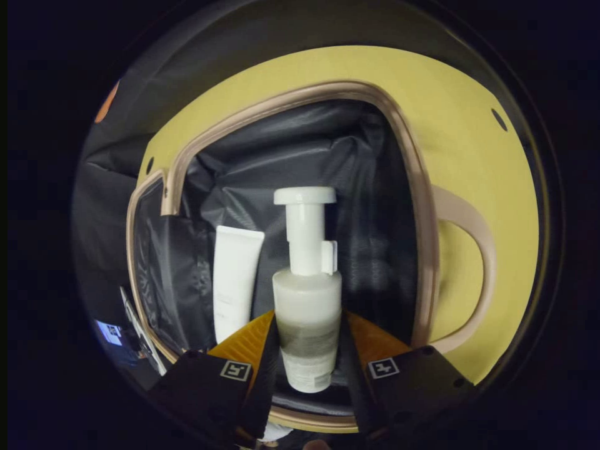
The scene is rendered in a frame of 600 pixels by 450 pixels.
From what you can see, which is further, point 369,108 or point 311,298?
point 369,108

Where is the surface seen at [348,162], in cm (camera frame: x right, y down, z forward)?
(4.2, -6.4, 17.2)

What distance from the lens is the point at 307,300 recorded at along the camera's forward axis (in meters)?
0.10

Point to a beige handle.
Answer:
(473, 262)

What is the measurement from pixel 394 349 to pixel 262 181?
208 millimetres

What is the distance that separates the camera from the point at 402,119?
4.48 inches

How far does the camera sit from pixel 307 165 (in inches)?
7.34

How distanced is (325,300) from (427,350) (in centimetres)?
5.9

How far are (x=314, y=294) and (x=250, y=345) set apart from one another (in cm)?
4.4

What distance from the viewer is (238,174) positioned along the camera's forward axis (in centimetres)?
23.5

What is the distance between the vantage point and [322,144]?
0.18m

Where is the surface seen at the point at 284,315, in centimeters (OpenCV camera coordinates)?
(-0.8, 5.5, 10.0)

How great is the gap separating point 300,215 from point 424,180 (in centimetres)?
7.9

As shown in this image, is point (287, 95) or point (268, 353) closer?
point (268, 353)

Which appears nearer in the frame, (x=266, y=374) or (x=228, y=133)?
(x=266, y=374)

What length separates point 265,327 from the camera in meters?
0.10

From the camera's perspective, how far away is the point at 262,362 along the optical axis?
0.228ft

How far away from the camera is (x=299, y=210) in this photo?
10.1 centimetres
